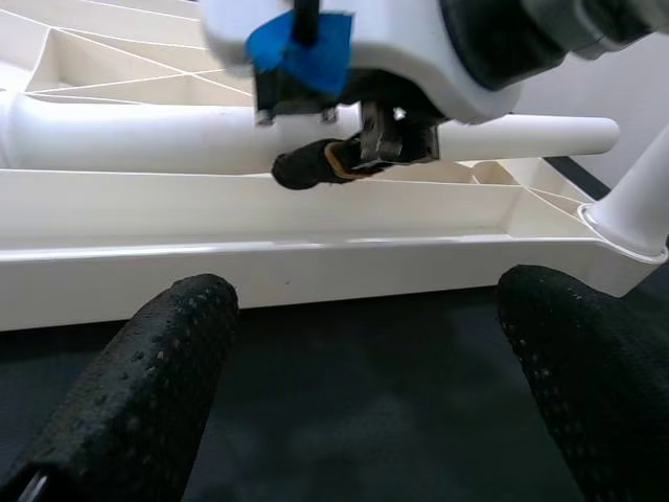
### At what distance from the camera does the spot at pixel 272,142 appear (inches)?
It's roughly 7.2 inches from the lens.

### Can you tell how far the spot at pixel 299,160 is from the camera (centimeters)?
About 17.3 centimeters.

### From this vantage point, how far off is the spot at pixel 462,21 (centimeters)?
Somewhere near 10.7 centimeters.

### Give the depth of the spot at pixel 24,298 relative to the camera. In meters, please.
Estimated at 0.140 meters.

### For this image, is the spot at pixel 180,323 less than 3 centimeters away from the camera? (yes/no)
No

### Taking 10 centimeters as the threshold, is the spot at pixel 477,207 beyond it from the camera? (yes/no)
Yes

